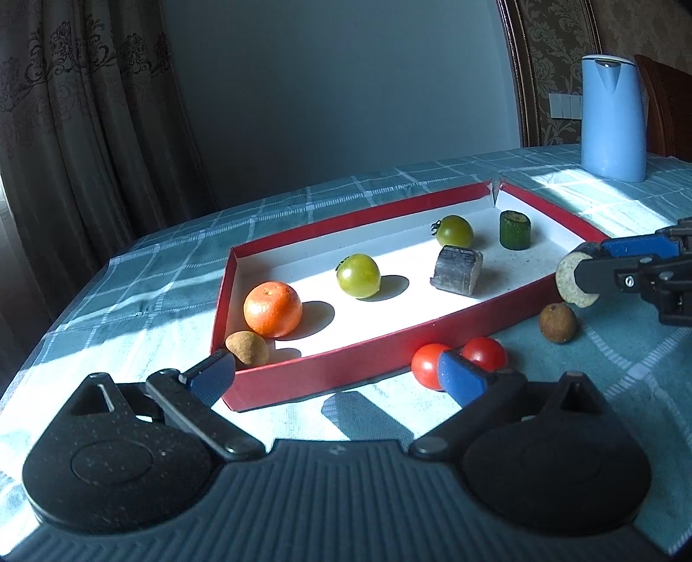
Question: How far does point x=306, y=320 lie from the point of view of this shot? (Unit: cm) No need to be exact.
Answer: 25 cm

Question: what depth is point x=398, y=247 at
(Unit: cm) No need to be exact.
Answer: 32 cm

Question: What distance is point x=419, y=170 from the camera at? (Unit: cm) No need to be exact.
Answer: 59 cm

